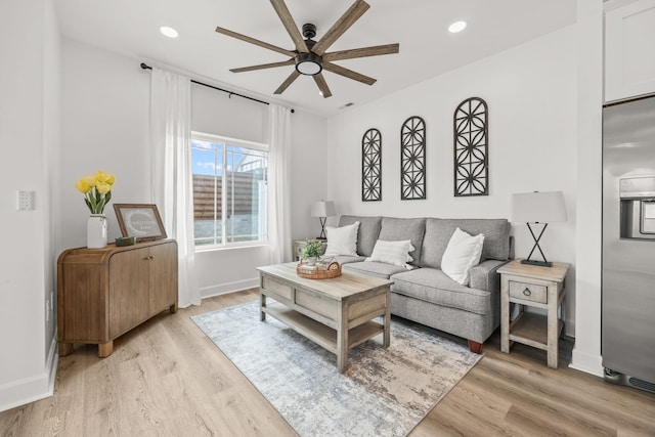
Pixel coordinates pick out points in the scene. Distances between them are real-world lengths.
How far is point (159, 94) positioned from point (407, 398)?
3.88 metres

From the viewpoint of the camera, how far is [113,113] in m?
3.04

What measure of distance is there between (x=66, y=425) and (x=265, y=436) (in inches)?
44.5

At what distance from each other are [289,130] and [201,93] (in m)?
1.34

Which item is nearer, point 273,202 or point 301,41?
point 301,41

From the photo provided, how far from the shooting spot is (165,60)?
10.4ft

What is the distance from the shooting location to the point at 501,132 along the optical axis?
2984mm

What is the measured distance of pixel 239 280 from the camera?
13.4 feet

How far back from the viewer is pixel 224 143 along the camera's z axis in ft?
12.9

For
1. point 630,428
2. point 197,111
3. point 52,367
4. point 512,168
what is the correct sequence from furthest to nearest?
1. point 197,111
2. point 512,168
3. point 52,367
4. point 630,428

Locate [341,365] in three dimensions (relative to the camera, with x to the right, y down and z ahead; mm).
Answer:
(100, 1068, 2006)

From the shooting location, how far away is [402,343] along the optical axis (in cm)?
247

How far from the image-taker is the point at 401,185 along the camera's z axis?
155 inches

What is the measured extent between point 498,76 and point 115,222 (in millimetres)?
4459

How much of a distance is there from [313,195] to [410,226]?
2003 millimetres

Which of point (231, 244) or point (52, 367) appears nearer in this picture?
point (52, 367)

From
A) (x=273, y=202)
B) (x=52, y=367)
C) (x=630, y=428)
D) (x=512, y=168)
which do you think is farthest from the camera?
(x=273, y=202)

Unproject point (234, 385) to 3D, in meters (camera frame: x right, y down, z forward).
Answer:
(-0.64, 1.15, 1.90)

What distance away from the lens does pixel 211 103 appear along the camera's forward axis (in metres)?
3.73

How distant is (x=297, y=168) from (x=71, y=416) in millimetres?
3817

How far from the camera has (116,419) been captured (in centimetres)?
159

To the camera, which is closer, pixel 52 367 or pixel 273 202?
pixel 52 367

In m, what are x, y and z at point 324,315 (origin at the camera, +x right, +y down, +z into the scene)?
(-0.02, 0.77, 2.19)
